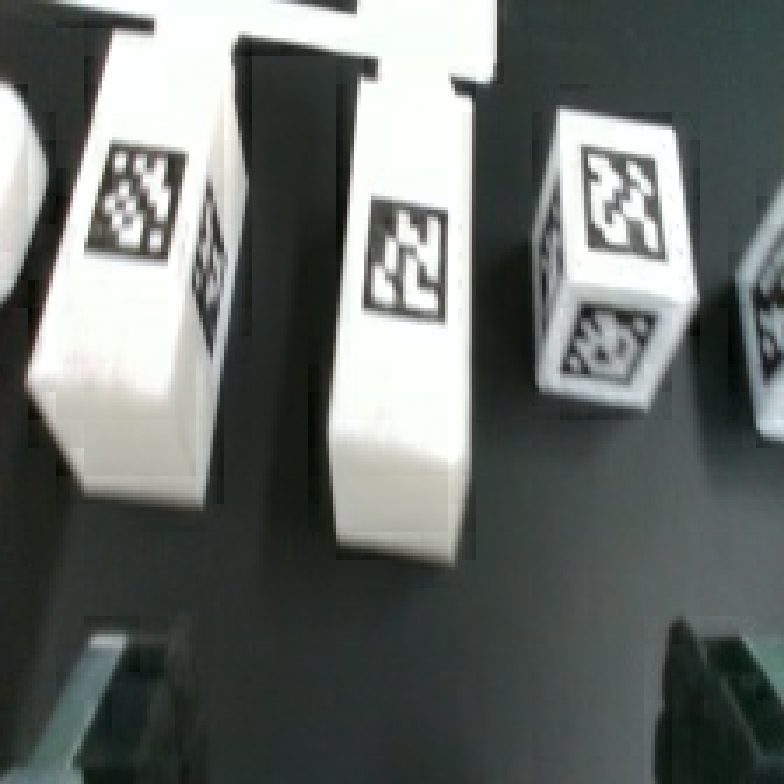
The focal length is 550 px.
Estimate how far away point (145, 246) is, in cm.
12.9
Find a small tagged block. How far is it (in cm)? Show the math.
Position in the image: (603, 253)
Edges: (533, 259), (691, 259)
Span in pixels = 691 - 533 = 158 px
Actual span ≈ 4.1 cm
Depth = focal length * actual span / span in pixels = 550 * 4.1 / 158 = 14.3 cm
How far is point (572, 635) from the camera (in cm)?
13.7
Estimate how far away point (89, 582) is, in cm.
13.6
